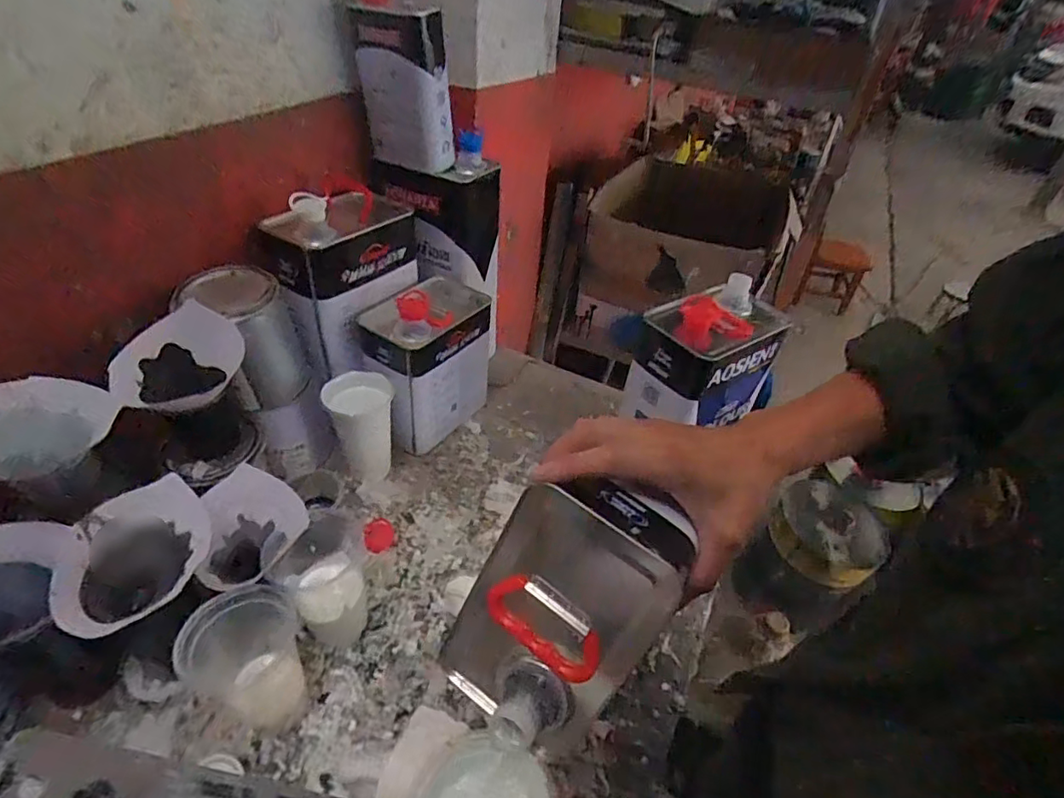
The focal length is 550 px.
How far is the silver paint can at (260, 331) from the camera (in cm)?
63.5
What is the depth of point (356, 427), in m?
0.679
